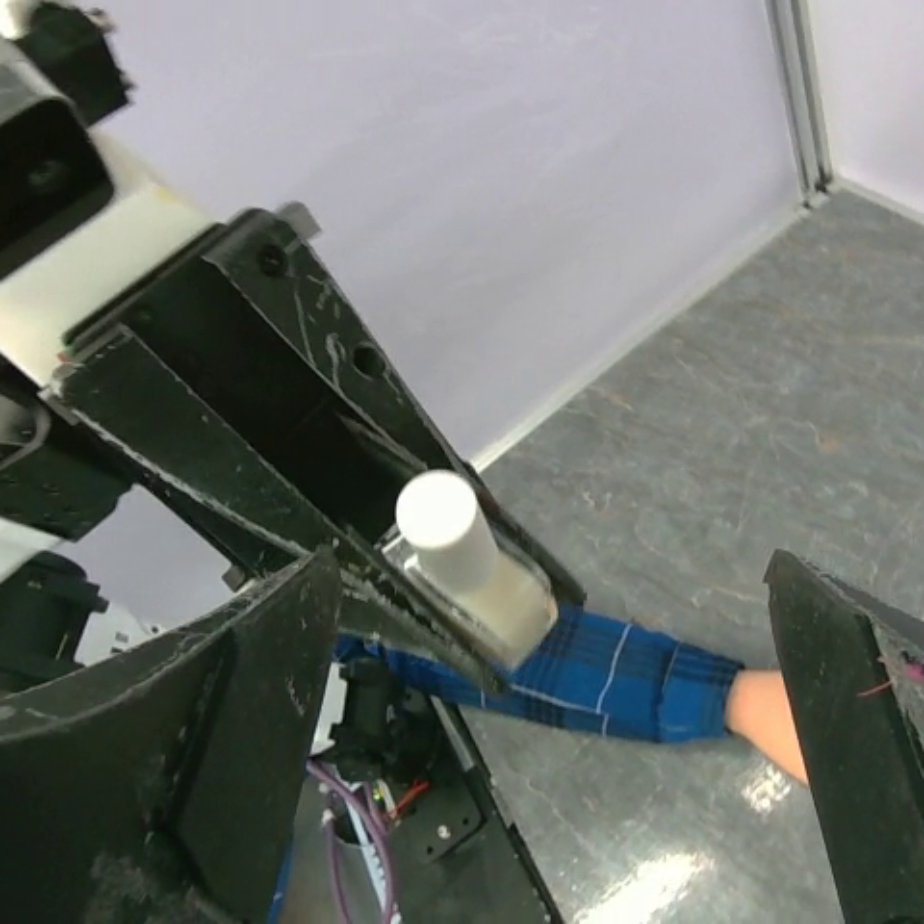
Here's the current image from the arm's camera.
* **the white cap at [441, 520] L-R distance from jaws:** left by 2 cm
